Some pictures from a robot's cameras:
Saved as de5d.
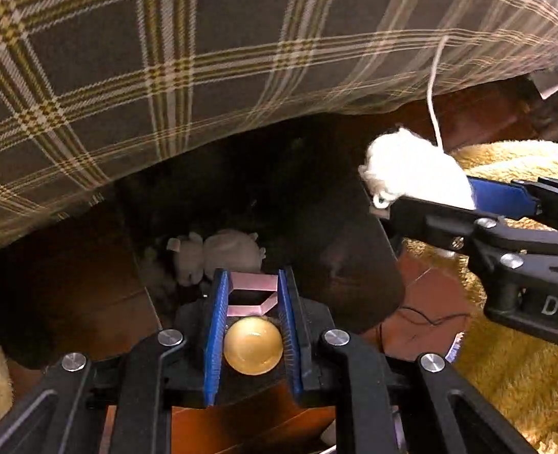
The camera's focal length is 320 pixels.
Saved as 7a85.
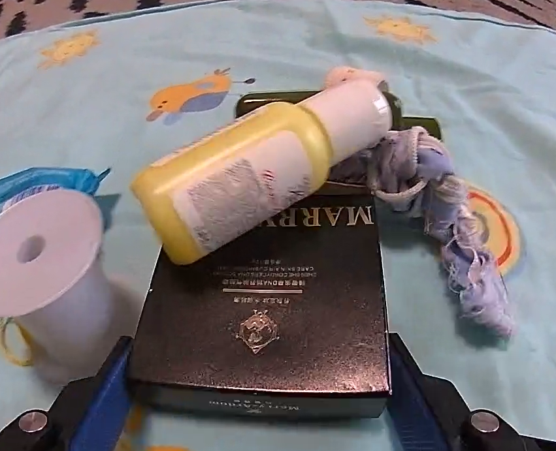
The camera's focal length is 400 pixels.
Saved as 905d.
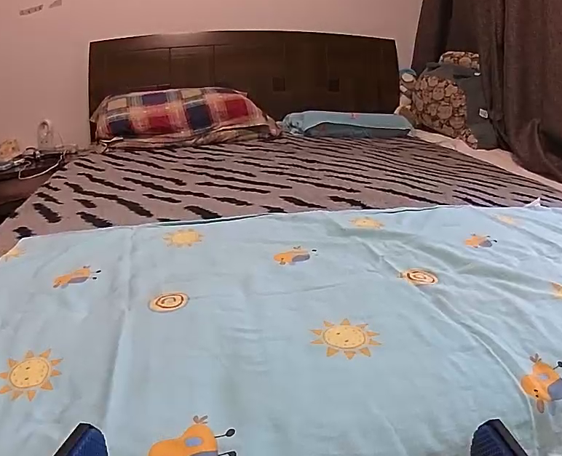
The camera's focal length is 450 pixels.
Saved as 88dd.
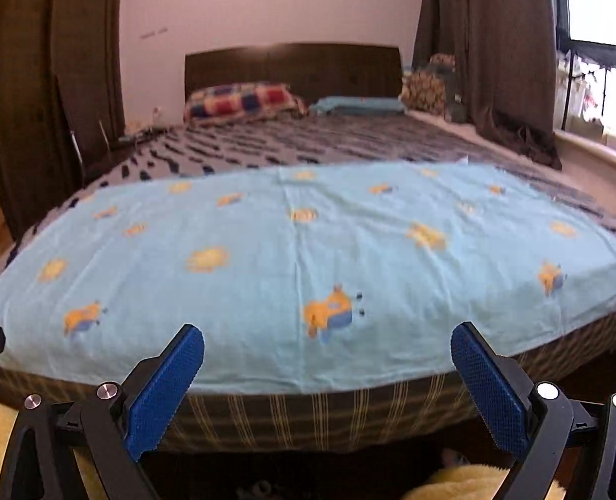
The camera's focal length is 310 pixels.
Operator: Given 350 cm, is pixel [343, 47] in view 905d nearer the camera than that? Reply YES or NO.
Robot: YES
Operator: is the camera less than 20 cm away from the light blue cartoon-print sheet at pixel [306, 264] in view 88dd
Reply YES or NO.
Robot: NO
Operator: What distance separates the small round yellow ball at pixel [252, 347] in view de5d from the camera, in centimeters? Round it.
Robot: About 10 cm from the camera.
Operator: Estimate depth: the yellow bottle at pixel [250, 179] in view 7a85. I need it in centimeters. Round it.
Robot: Maybe 11 cm.
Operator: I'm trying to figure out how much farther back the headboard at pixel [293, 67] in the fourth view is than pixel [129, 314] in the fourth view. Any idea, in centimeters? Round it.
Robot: About 150 cm.
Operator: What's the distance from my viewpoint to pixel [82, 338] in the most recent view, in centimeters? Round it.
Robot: Close to 27 cm.
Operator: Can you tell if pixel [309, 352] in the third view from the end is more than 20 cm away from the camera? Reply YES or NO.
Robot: NO
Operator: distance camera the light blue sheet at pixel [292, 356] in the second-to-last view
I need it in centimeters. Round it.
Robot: 37 cm or so.
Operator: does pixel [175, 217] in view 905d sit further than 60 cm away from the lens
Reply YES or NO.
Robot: YES
